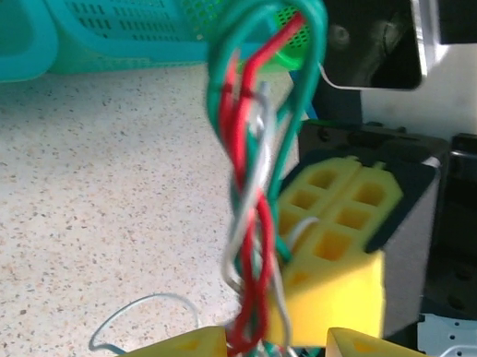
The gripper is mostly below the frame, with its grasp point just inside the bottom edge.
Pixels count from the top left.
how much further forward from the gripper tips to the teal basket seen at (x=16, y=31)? 16.1 cm.
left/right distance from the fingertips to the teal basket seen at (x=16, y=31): Looks like 15.2 cm left.
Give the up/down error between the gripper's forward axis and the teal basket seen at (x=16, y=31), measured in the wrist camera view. Approximately 7.3 cm up.
